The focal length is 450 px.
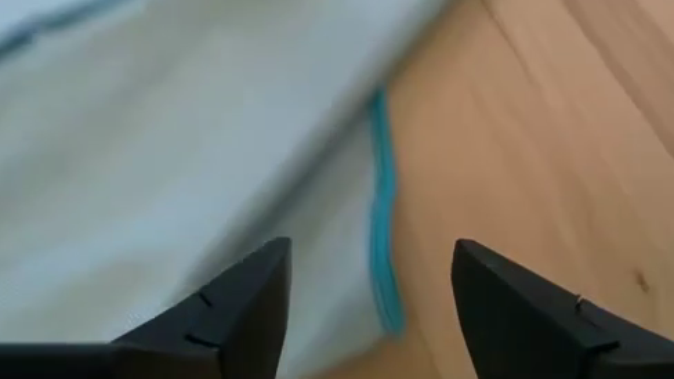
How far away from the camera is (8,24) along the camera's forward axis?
0.695 ft

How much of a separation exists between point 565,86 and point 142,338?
6.08 inches

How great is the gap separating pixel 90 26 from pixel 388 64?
0.139 meters

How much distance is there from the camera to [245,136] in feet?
0.553

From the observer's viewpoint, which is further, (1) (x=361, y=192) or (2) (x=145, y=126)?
(2) (x=145, y=126)

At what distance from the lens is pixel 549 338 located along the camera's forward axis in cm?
6.8

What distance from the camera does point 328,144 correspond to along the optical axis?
162mm

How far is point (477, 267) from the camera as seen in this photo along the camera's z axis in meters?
0.091

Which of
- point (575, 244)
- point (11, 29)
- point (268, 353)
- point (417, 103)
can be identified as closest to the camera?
point (268, 353)

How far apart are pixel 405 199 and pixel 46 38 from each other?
18.2 centimetres

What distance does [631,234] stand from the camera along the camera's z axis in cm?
13.5

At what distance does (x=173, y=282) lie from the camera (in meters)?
0.152

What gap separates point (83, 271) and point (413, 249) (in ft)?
0.382

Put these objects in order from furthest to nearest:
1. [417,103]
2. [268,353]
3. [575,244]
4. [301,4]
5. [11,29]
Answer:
[11,29] > [301,4] > [417,103] > [575,244] > [268,353]

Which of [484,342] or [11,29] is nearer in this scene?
[484,342]

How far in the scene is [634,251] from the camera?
5.25 inches

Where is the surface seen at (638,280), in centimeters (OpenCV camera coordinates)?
(8.9, 2.7, 13.0)

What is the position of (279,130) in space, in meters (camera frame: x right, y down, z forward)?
(-0.021, -0.022, 0.167)

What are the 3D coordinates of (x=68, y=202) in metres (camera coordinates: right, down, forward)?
(-0.103, 0.005, 0.170)

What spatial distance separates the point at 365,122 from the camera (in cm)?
16.3

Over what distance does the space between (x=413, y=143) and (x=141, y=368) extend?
13.1 cm

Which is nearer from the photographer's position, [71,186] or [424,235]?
[424,235]

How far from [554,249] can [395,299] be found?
0.051m
